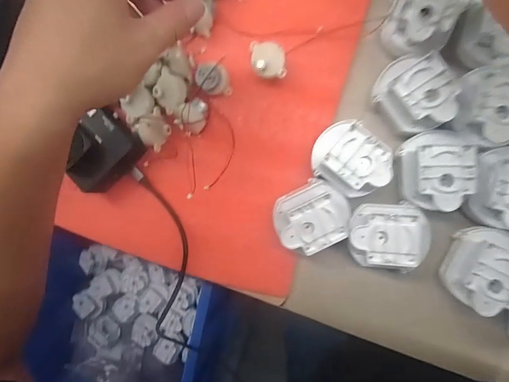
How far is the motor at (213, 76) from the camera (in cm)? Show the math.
Opposite edges: (194, 78), (229, 78)
Actual span ≈ 3.5 cm
Apparent span = 229 - 194 = 35 px
Focal length ≈ 340 px
Distance from the camera = focal length * actual span / apparent span = 340 * 3.5 / 35 = 34.0 cm
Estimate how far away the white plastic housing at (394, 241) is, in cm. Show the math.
Opposite edges: (347, 237), (431, 237)
Actual span ≈ 7.5 cm
Apparent span = 431 - 347 = 84 px
Distance from the camera = focal length * actual span / apparent span = 340 * 7.5 / 84 = 30.4 cm
